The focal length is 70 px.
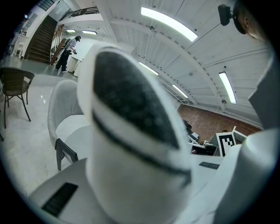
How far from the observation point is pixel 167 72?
9.984 ft

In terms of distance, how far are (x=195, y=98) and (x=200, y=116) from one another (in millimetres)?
1225

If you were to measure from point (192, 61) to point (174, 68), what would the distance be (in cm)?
116.3

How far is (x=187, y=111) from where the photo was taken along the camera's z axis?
429.6 cm

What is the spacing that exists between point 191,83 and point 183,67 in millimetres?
1018

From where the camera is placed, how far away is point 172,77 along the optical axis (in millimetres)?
3238

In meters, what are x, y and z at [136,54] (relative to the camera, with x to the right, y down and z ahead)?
(-0.163, -3.061, 2.954)

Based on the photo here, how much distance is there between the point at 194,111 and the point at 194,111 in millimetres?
78

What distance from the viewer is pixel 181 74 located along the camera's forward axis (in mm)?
2506

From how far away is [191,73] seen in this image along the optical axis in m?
1.970

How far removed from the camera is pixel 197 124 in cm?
301.1

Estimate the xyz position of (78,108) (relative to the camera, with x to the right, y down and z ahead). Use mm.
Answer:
(-502, -23, 432)

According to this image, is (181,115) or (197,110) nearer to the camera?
(197,110)

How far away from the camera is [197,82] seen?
83.87 inches

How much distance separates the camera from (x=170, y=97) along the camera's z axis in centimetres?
503.2
